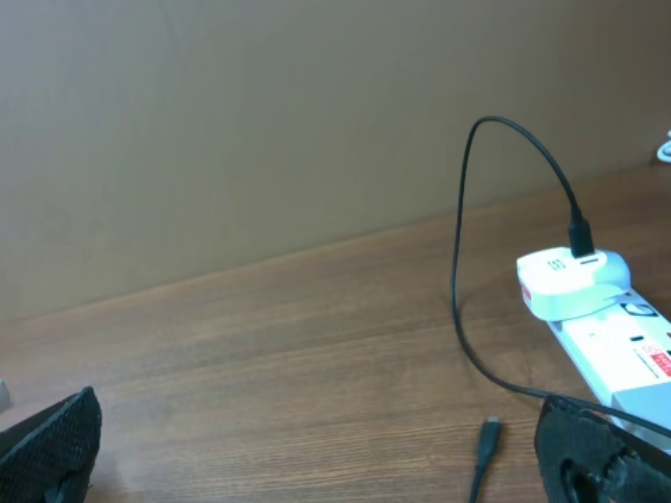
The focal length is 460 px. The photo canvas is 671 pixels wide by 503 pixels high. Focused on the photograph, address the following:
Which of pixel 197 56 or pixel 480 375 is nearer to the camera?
pixel 480 375

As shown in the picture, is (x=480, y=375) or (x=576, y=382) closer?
(x=576, y=382)

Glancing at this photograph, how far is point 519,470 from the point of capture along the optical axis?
269 millimetres

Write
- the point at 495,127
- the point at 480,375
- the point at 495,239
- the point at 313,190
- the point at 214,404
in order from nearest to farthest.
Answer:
the point at 480,375 < the point at 214,404 < the point at 495,239 < the point at 495,127 < the point at 313,190

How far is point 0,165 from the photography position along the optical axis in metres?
0.628

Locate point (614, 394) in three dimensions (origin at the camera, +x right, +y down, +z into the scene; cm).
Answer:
(16.2, 8.3, 26.7)

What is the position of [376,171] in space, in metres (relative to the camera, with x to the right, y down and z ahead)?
(0.054, -0.105, 0.598)

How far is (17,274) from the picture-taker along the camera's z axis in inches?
28.25

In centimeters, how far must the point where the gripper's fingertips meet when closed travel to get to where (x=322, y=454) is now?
25.1

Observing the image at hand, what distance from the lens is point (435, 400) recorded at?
0.334 m

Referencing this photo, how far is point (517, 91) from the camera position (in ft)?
1.775

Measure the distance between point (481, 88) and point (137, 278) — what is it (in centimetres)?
56.4

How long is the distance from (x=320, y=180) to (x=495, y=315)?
0.303 meters

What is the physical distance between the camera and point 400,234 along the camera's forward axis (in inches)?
23.57

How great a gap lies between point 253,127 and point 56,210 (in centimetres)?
33.4

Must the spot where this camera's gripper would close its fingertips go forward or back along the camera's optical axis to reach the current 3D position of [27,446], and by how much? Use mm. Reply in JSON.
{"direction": "back", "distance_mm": 25}

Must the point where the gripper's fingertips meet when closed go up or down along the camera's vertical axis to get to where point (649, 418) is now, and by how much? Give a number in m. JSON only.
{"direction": "down", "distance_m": 0.056}

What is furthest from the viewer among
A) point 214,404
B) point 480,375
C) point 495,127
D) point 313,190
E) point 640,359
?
point 313,190

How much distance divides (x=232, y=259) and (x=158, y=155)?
180mm

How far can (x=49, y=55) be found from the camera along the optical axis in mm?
552

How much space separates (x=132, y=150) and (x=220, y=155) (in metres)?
0.123

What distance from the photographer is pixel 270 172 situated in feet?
1.994

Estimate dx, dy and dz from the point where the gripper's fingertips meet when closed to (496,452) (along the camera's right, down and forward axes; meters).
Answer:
(0.103, 0.089, 0.188)

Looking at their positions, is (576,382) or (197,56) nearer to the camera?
(576,382)

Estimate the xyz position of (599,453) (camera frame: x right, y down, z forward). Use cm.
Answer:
(4.4, 3.3, 7.6)

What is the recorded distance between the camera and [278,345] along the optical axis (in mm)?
459

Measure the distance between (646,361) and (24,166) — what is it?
746 millimetres
